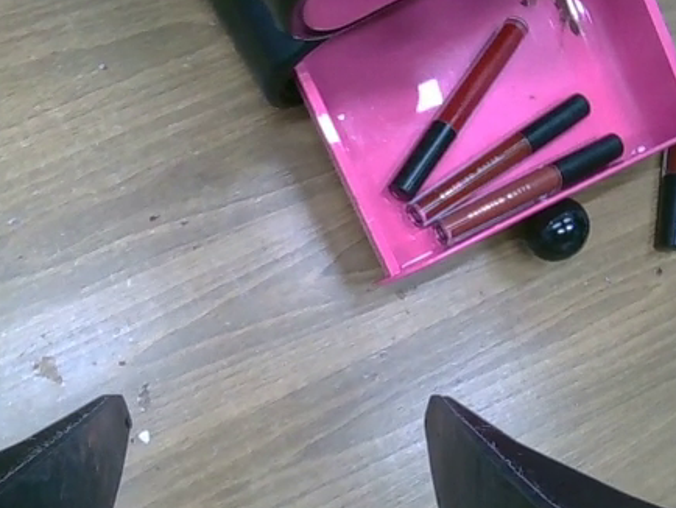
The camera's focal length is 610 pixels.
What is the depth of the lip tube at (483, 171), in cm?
30.4
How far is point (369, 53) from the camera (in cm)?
29.0
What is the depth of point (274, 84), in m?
0.26
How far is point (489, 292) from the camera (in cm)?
30.4
